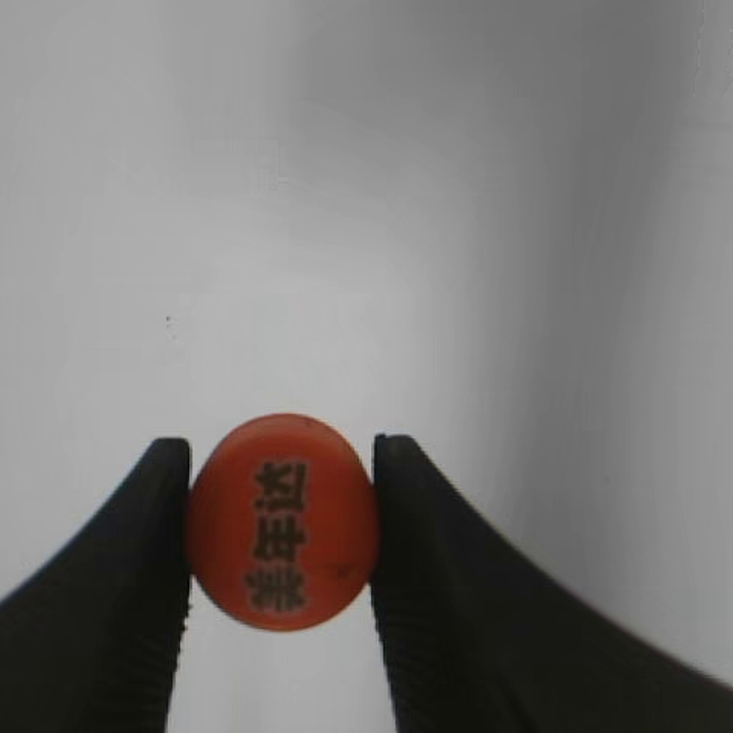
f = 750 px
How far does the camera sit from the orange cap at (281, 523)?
10.0 cm

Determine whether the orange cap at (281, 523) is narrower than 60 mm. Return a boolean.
true

